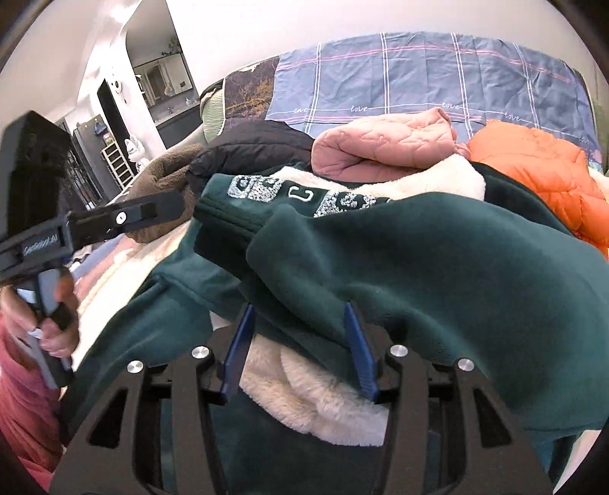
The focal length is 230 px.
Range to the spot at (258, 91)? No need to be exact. about 102 cm
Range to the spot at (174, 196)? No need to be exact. about 13 cm
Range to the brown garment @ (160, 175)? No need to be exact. about 40 cm
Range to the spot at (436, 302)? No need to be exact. about 12 cm
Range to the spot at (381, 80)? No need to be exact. about 71 cm
